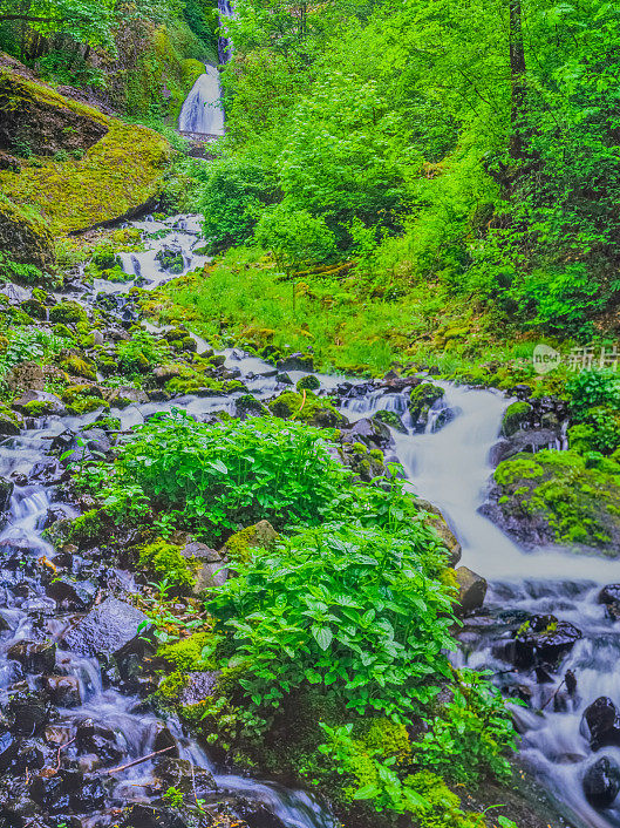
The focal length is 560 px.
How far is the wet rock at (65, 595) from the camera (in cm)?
383.8
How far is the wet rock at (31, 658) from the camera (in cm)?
326.8
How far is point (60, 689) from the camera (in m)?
3.146
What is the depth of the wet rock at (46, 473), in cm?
523.6
